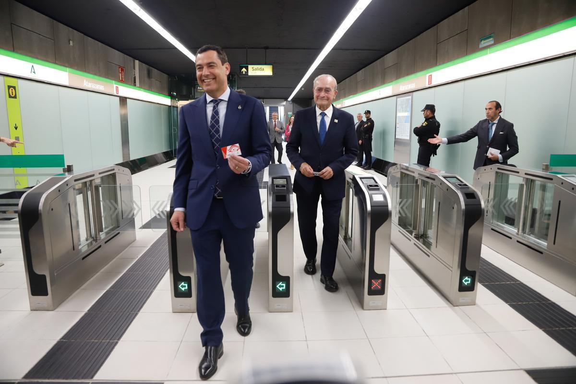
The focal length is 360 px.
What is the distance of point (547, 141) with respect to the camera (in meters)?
4.52

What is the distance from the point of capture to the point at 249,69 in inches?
372

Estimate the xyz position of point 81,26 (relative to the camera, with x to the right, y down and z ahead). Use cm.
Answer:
(-405, -325, 706)

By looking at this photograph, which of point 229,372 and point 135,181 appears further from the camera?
point 135,181

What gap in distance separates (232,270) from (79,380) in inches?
38.3

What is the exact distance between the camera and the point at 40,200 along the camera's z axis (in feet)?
8.46

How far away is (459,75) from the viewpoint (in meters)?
6.27

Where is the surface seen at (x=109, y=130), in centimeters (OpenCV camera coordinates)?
(-436, -149, 877)

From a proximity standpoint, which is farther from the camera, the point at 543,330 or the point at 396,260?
the point at 396,260

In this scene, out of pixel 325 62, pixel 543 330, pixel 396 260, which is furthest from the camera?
pixel 325 62

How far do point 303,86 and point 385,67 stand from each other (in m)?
8.54

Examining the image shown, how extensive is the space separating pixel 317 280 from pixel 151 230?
102 inches

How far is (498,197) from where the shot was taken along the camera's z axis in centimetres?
406

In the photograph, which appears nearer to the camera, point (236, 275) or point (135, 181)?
point (236, 275)

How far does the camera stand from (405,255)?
12.7 ft

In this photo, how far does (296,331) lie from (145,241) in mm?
2619

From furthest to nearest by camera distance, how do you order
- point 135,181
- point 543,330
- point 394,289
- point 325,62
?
point 325,62, point 135,181, point 394,289, point 543,330

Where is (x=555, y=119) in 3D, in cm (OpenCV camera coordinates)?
(327, -88, 439)

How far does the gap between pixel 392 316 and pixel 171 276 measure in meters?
1.64

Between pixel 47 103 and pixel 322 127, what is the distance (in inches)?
232

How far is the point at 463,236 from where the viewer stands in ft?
8.88

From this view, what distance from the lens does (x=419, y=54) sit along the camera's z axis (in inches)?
309

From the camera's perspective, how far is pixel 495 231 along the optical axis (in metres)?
4.07
